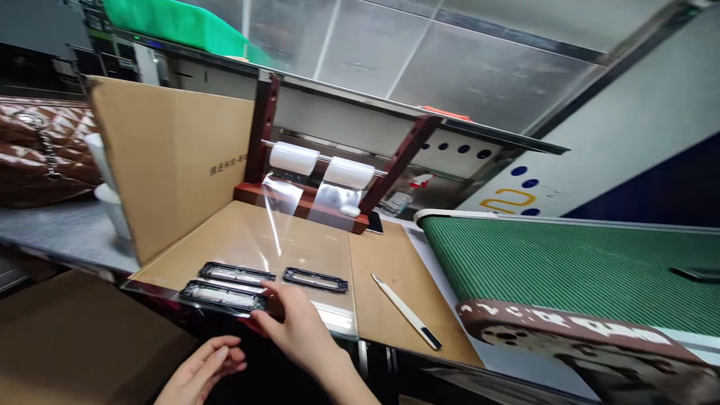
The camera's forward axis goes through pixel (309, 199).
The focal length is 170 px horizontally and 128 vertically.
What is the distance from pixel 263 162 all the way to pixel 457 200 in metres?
0.730

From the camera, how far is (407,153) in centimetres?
40.0

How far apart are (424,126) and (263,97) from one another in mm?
352

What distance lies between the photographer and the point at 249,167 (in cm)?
50.9

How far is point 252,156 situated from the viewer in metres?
0.483

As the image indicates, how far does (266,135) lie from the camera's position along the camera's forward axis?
45.9cm

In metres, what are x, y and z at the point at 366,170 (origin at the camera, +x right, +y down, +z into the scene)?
(0.144, -0.097, 0.440)

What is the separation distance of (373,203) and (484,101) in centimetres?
46.0

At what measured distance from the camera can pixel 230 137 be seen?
0.400 metres

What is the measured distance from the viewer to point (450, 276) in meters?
0.373

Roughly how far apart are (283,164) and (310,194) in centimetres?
13.8

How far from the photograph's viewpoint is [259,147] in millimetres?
463

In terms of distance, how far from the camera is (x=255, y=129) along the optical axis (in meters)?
0.430

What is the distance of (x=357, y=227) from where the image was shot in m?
0.498

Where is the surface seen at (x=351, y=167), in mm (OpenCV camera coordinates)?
(105, -109, 440)

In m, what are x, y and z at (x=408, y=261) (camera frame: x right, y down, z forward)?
(0.256, 0.214, 0.454)
